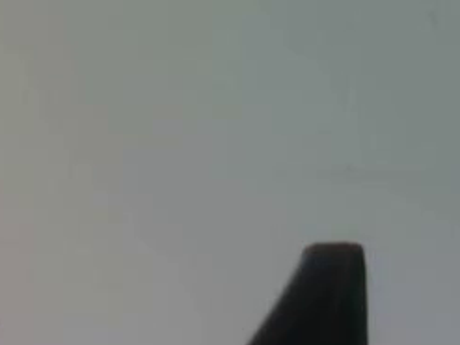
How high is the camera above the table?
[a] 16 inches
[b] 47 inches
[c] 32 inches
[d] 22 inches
[a] 16 inches

